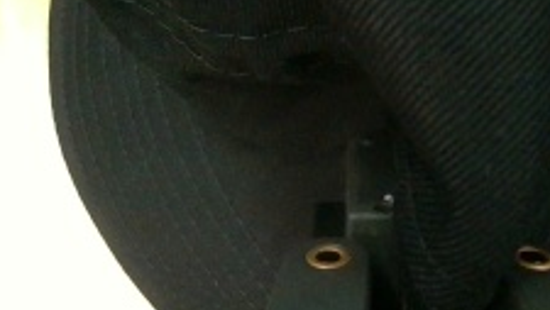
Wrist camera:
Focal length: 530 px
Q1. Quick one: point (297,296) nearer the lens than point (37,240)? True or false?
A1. True

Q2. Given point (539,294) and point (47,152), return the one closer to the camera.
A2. point (539,294)

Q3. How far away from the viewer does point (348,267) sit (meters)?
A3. 0.077

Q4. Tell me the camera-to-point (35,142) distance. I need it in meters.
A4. 0.444

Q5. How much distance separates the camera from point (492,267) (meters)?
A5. 0.073

